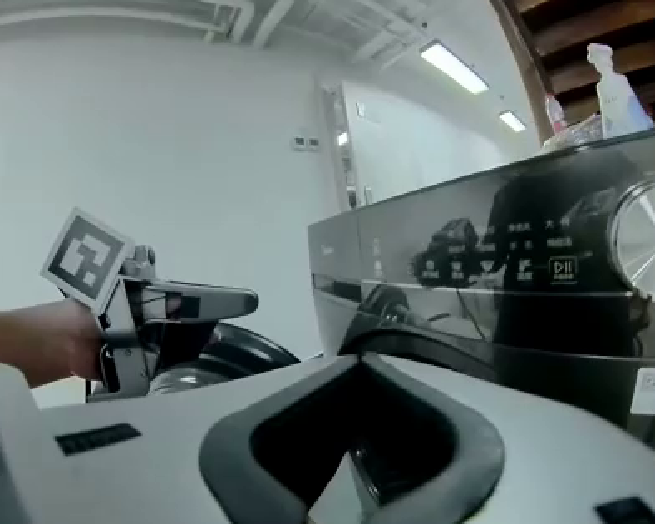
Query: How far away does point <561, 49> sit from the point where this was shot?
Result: 66.1 centimeters.
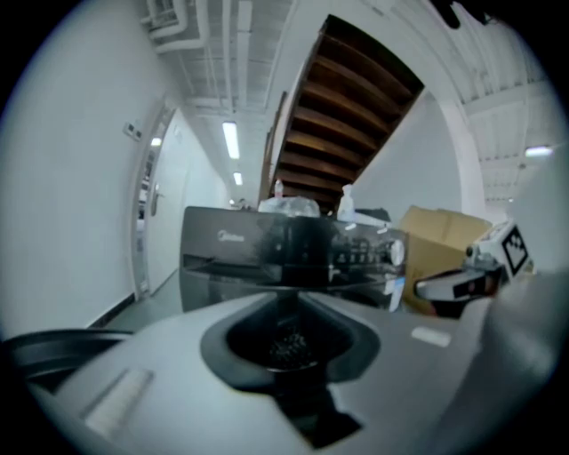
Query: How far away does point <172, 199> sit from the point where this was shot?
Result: 134.7 centimeters.
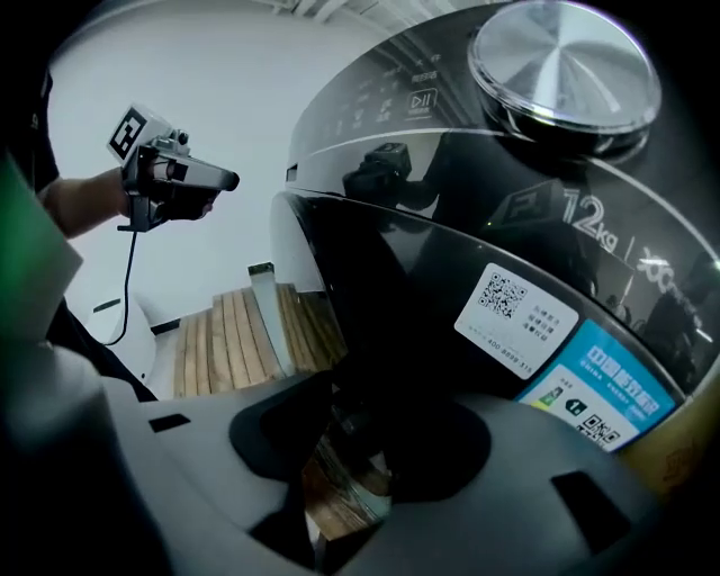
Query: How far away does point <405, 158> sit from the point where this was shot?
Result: 7.1 centimeters.
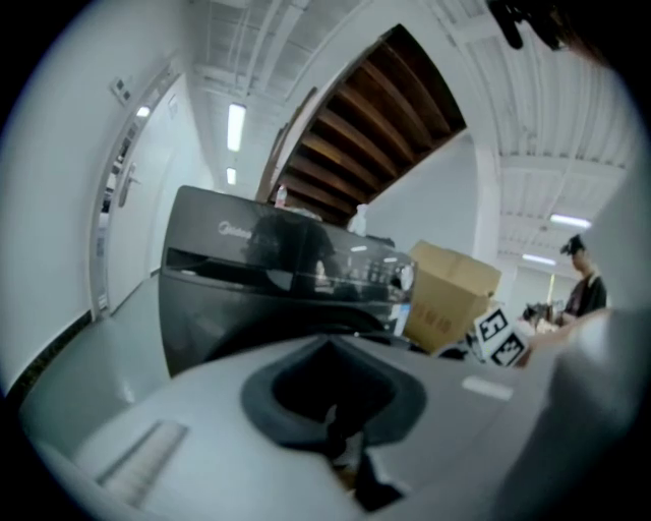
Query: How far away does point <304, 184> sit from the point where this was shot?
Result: 170.9 centimeters.
